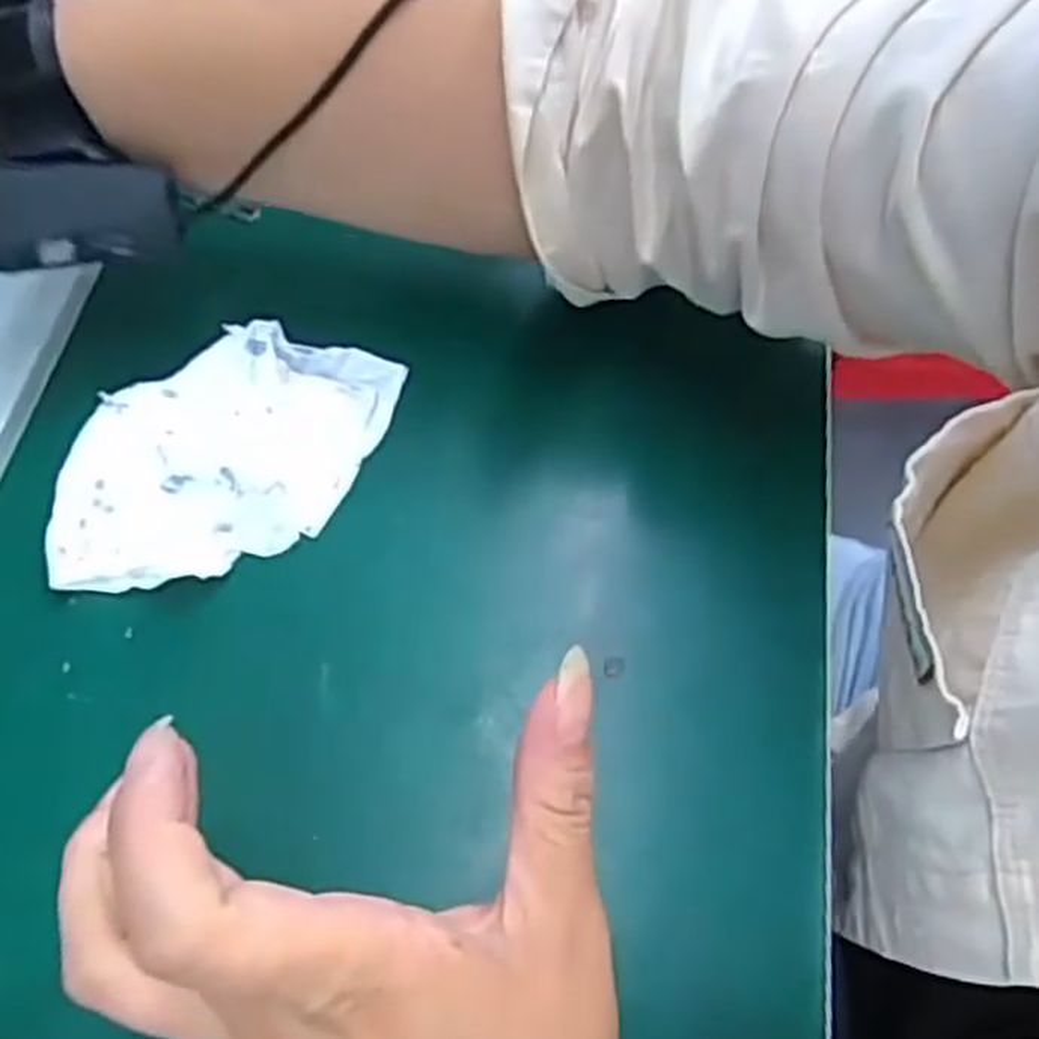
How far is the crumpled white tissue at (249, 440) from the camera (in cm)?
36.4
